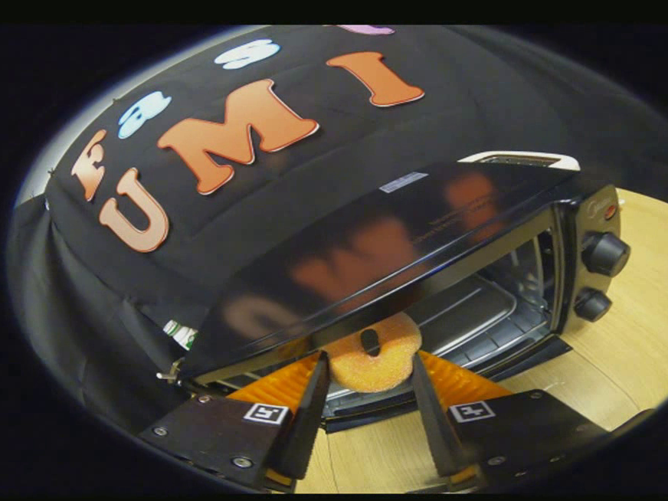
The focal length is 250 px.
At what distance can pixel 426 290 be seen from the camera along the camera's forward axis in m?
0.113

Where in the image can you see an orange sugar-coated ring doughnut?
(364,372)

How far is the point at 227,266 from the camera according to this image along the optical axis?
0.794 metres

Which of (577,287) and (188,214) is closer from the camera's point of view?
(577,287)

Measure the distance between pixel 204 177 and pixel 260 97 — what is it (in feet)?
1.017

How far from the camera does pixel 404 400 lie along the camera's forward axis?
0.185 meters

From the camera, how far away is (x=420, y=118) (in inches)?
24.12

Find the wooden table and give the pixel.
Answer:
[663,305]

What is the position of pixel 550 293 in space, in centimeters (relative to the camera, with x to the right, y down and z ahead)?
(15.1, 3.2, 12.5)

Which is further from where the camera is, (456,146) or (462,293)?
(456,146)

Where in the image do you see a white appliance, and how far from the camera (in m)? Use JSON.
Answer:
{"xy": [522, 158], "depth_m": 0.290}

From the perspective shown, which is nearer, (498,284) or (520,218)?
(520,218)

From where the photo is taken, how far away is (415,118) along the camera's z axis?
61.2 centimetres

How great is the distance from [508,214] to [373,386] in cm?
13.4

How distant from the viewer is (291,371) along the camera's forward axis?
11.5cm

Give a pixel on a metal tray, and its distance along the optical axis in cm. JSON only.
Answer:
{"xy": [472, 312], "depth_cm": 19.2}

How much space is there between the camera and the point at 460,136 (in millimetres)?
637

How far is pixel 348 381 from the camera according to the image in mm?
123

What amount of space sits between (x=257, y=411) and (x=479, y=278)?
24.0 cm

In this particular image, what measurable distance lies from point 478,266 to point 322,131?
65.6 cm

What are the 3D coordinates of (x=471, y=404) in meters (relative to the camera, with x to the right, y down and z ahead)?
(0.046, 0.062, 0.062)

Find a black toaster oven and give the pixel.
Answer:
(409, 237)
